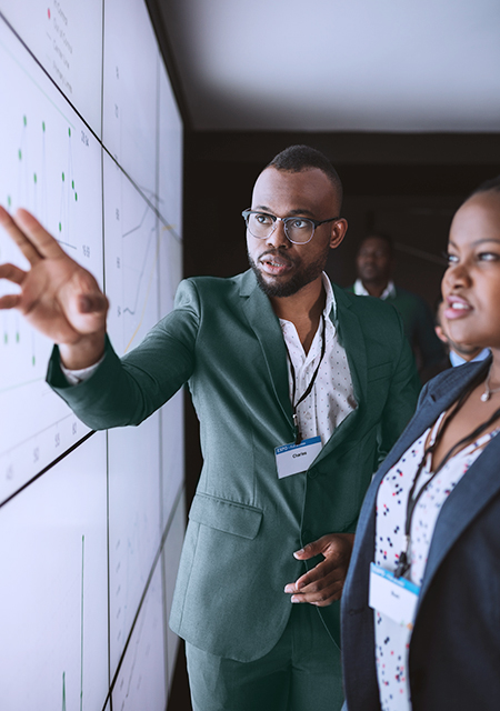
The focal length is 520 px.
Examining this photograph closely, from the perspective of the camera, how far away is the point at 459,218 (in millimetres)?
891

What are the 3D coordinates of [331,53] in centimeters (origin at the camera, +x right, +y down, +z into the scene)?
(46, -172, 297)

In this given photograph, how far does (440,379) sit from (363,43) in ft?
8.18

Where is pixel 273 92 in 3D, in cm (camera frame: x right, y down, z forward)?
(16, -179, 357)

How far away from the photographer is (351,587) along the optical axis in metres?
1.02

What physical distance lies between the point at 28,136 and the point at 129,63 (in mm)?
1050

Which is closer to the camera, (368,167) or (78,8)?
(78,8)

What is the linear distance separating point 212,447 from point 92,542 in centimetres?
39

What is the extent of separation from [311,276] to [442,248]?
17.5ft

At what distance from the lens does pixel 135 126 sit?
1863mm

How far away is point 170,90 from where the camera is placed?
306 cm

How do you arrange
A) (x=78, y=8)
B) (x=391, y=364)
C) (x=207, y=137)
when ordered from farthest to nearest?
(x=207, y=137), (x=391, y=364), (x=78, y=8)

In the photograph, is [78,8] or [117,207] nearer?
[78,8]

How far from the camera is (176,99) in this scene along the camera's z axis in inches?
133

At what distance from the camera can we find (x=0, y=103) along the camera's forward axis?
800 mm

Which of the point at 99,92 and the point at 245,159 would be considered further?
the point at 245,159

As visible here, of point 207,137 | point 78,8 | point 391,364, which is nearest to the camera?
point 78,8

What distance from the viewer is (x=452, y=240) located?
898 mm

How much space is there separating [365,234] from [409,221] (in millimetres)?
697

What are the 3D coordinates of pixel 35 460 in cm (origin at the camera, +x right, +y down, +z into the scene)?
(-39, 19, 95)

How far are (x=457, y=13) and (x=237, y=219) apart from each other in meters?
2.70

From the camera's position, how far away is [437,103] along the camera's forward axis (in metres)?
3.80

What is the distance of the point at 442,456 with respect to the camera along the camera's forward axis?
938mm
